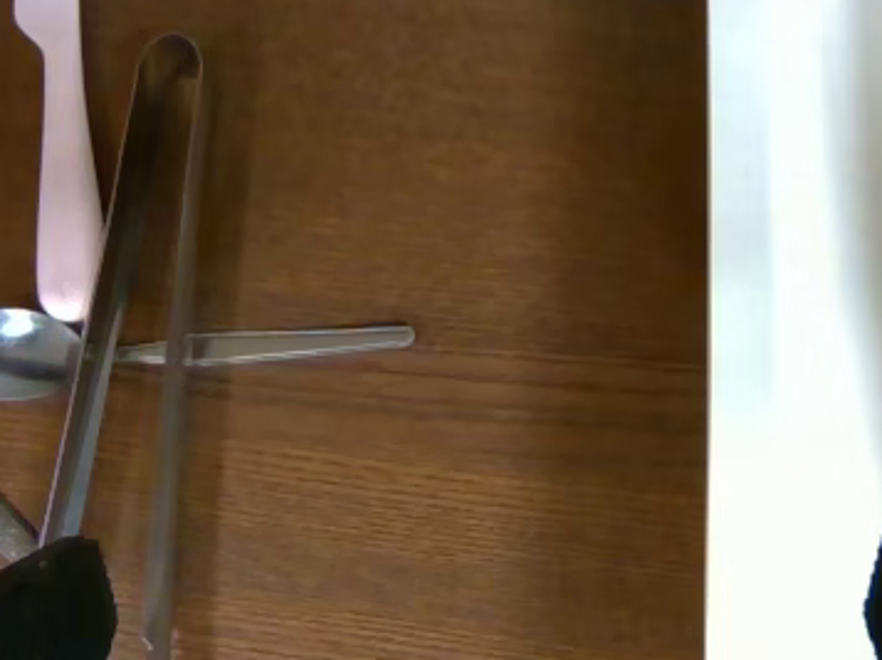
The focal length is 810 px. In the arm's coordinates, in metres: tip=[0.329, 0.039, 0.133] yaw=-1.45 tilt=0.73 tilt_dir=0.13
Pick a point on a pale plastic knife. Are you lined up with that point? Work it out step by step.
Pale plastic knife: at (45, 11)
Going straight down, the gripper lands at: (495, 543)
Gap right in the image ~ -0.155 m
Gap up in the image ~ 0.172 m
Image right, in the arm's axes = (cos(yaw), sin(yaw)) = (cos(-1.45), sin(-1.45)) = (0.121, -0.993)
Image up, in the arm's axes = (-sin(yaw), cos(yaw)) = (0.993, 0.121)
Move = gap right * image right + gap up * image up = -0.155 * (0.121, -0.993) + 0.172 * (0.993, 0.121) = (0.152, 0.175) m
Target = tip + move = (0.329, 0.039) + (0.152, 0.175) = (0.481, 0.214) m
Length of the move = sqrt(0.152**2 + 0.175**2) = 0.232 m
Lined up (within 0.02 m)? 0.232 >= 0.02, so no
